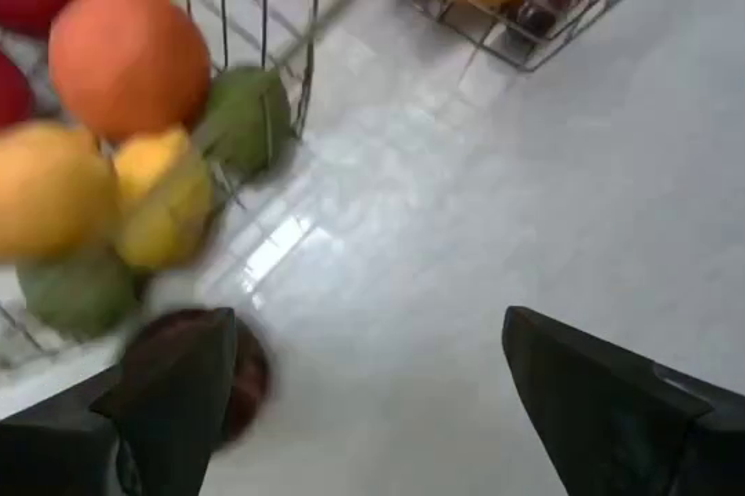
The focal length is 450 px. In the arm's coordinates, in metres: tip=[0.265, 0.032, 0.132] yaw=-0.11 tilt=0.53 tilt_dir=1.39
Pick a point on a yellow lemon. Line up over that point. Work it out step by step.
Yellow lemon: pixel (166, 200)
Going straight down, the gripper lands at: (338, 332)
Error right in the picture ≈ -0.080 m
Error up in the picture ≈ 0.059 m
Picture right, in the arm's axes = (cos(yaw), sin(yaw)) = (cos(-0.11), sin(-0.11)) = (0.994, -0.110)
Picture up, in the arm's axes = (-sin(yaw), cos(yaw)) = (0.110, 0.994)
Move = error right · picture right + error up · picture up = -0.080 · (0.994, -0.110) + 0.059 · (0.110, 0.994) = (-0.073, 0.067) m
Target = tip + move = (0.265, 0.032) + (-0.073, 0.067) = (0.192, 0.099) m
Distance to move = √((-0.073)² + 0.067²) = 0.099 m
Lined up before the move (within 0.02 m)? 0.099 ≥ 0.02, so no
